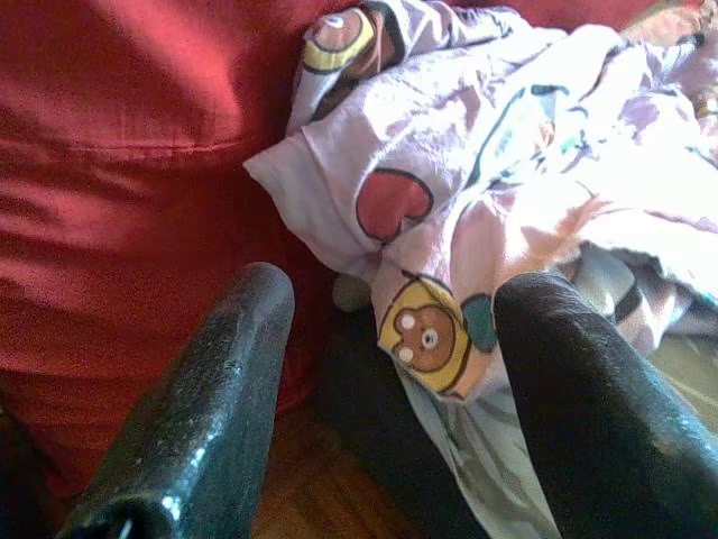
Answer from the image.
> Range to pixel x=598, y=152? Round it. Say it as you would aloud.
forty-two centimetres
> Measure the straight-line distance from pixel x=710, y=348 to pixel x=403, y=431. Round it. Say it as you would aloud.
twenty-nine centimetres
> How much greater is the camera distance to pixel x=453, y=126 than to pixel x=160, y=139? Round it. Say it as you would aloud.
five centimetres
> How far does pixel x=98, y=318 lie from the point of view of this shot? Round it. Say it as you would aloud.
thirty-eight centimetres
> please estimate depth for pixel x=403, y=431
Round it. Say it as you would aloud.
forty-nine centimetres
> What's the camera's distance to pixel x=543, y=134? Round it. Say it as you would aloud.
thirty-eight centimetres
